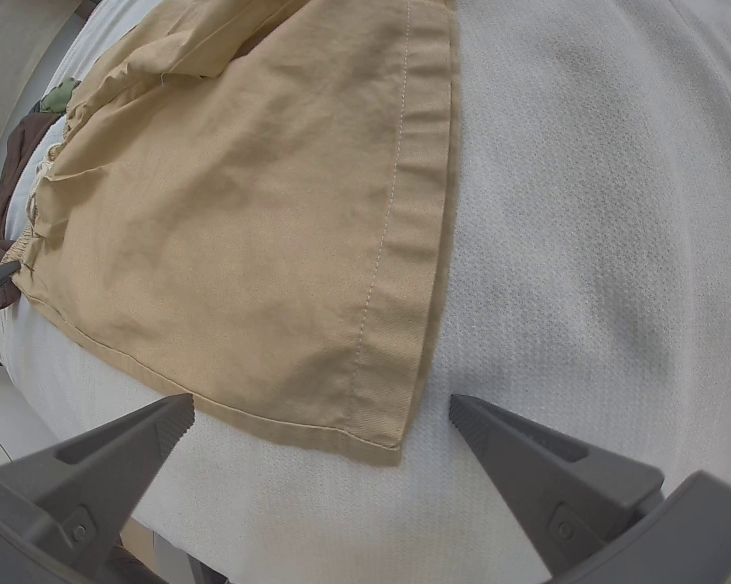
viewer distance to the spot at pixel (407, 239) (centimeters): 10
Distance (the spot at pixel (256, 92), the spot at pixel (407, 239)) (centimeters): 11
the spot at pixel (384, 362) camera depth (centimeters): 10
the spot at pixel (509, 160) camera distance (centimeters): 9
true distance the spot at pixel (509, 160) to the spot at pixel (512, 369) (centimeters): 8
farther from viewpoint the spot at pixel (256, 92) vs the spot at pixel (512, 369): spot at pixel (256, 92)
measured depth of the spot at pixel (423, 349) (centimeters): 10
